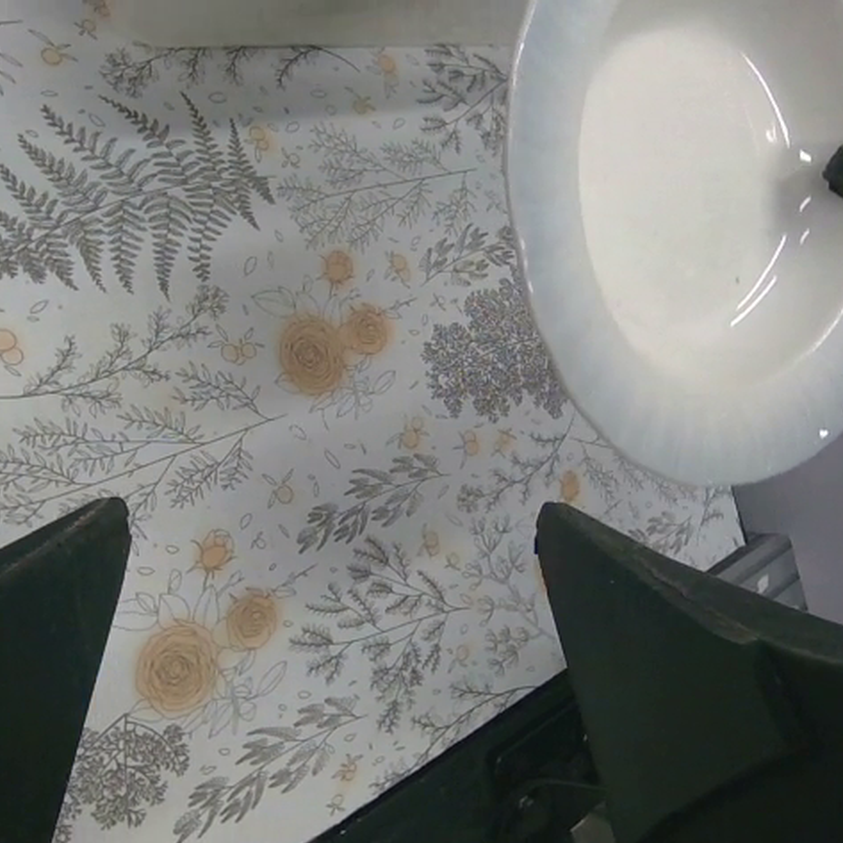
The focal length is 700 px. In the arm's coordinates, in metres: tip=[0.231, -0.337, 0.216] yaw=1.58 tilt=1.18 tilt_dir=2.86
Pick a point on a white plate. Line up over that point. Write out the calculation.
White plate: pixel (728, 312)
Going straight down, the gripper lands at: (85, 549)
Error right in the picture ≈ 0.149 m
Error up in the picture ≈ 0.075 m
Picture right, in the arm's axes = (cos(yaw), sin(yaw)) = (cos(1.58), sin(1.58)) = (-0.009, 1.000)
Picture up, in the arm's axes = (-sin(yaw), cos(yaw)) = (-1.000, -0.009)
Move = error right × picture right + error up × picture up = 0.149 × (-0.009, 1.000) + 0.075 × (-1.000, -0.009) = (-0.076, 0.148) m
Goal = tip + move = (0.231, -0.337) + (-0.076, 0.148) = (0.155, -0.189) m
Distance to move = √((-0.076)² + 0.148²) = 0.166 m
Lined up before the move (within 0.02 m)? 0.166 ≥ 0.02, so no
